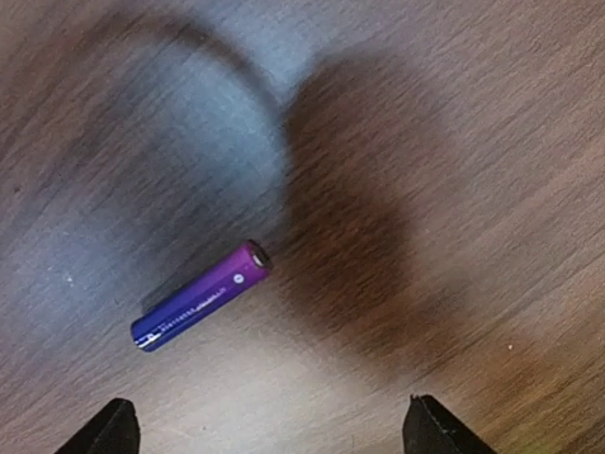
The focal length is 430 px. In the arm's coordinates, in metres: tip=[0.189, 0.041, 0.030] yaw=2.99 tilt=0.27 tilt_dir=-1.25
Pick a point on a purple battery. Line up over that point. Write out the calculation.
Purple battery: at (246, 266)
Where the gripper would land: (282, 367)
Error right in the picture ≈ -0.007 m
Error up in the picture ≈ 0.034 m
Picture right, in the arm's axes = (cos(yaw), sin(yaw)) = (cos(2.99), sin(2.99)) = (-0.989, 0.151)
Picture up, in the arm's axes = (-sin(yaw), cos(yaw)) = (-0.151, -0.989)
Move = error right · picture right + error up · picture up = -0.007 · (-0.989, 0.151) + 0.034 · (-0.151, -0.989) = (0.002, -0.035) m
Target = tip + move = (0.189, 0.041) + (0.002, -0.035) = (0.191, 0.006) m
Distance to move = √(0.002² + (-0.035)²) = 0.035 m
Already lined up (within 0.02 m)? 0.035 ≥ 0.02, so no
